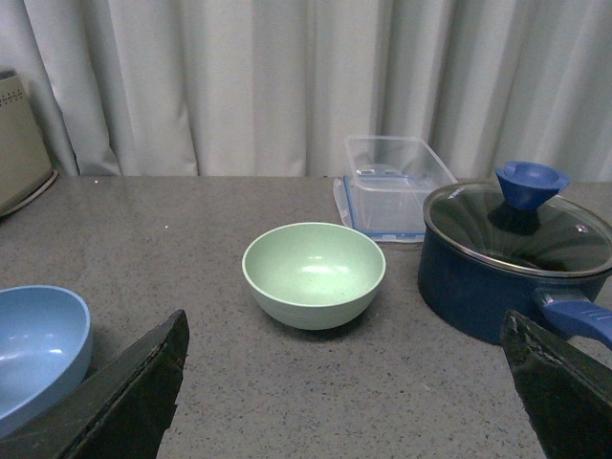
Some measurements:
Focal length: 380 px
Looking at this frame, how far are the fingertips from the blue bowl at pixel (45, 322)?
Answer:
About 34.5 centimeters.
